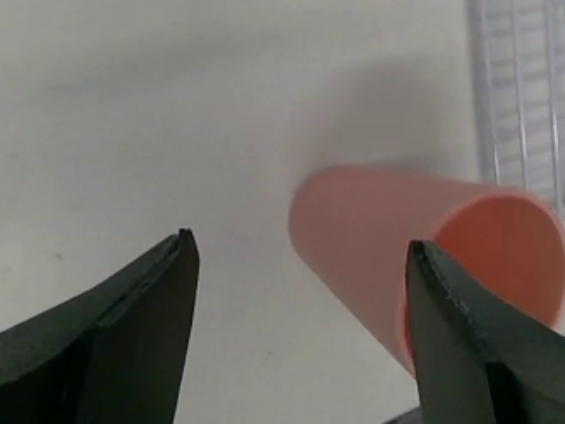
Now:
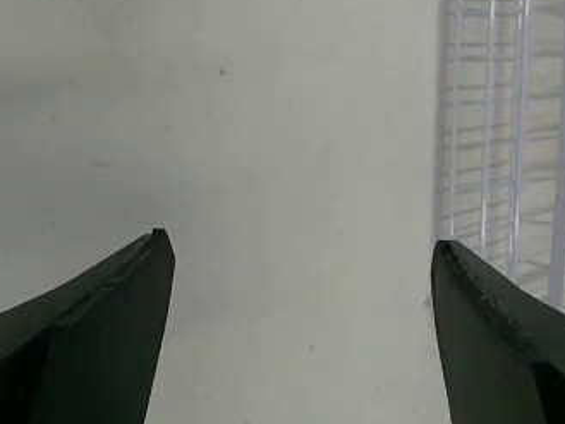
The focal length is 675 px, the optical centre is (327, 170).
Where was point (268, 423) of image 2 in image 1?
[293, 354]
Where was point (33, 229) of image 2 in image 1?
out of view
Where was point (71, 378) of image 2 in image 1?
on the gripper
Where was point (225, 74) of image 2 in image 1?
out of view
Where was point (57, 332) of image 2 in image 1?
on the gripper
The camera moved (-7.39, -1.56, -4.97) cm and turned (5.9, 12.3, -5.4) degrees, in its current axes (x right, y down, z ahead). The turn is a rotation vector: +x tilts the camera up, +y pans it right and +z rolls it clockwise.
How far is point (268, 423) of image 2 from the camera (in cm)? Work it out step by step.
In image 1: (293, 354)
Lens distortion: small
With the camera's turn undone = (293, 354) rotated by (-5.9, -12.3, 5.4) degrees = (118, 429)
Disparity in x = 118 - 268 = -150 px
Pixels from centre = 118 - 327 = -209 px
Depth = (focal length · move right - pixels from centre · move ahead) / disparity = (675 · (-7.39) - (-209) · (-4.97)) / (-150) = (-4988.25 - 1038.73) / (-150) = -6026.98 / (-150) = 40.2 cm
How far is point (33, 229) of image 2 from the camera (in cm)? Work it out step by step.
In image 1: out of view, so can't triangulate
Depth by eye ≈ 30.0 cm
